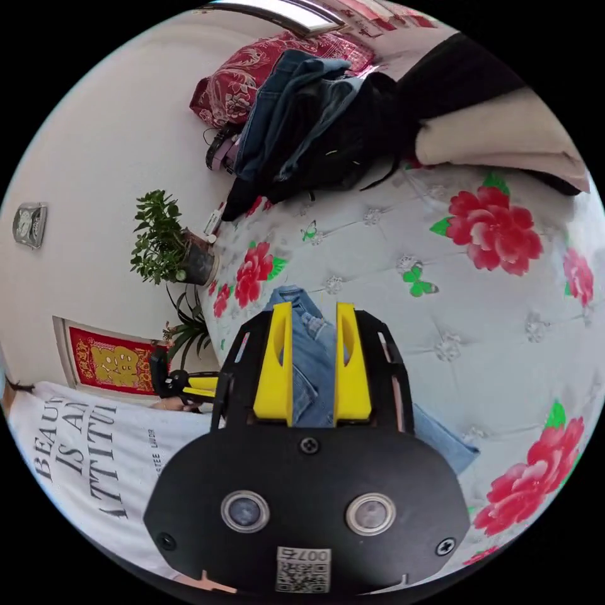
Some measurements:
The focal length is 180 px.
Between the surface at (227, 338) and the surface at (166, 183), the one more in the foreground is the surface at (227, 338).
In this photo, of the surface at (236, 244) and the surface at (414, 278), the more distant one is the surface at (236, 244).
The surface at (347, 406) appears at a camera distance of 2.4 inches.
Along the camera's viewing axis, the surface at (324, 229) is 13.5 inches out.
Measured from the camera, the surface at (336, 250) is 12.3 inches away.
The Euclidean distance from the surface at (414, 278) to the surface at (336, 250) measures 5.9 inches.
